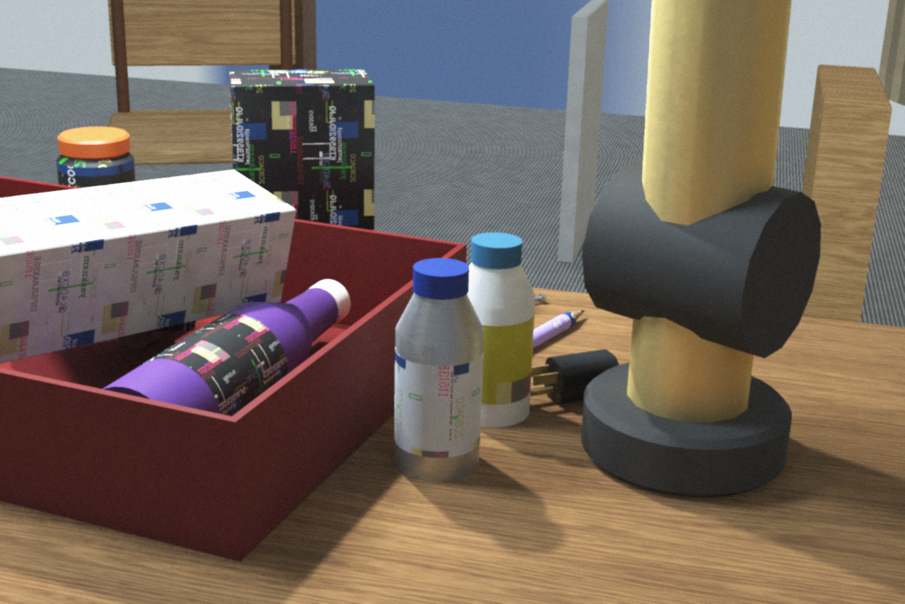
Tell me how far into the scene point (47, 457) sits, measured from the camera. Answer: Estimated at 631 mm.
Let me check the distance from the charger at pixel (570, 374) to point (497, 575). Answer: My estimate is 199 mm.
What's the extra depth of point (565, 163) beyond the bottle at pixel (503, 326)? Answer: 2587 mm more distance.
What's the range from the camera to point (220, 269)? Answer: About 756 mm from the camera.
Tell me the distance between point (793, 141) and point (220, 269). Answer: Roughly 4438 mm in a straight line.
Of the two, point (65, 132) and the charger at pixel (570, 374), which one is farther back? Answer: It's point (65, 132).
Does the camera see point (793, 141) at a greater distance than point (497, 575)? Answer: yep
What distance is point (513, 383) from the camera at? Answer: The camera is 744 mm from point (513, 383).
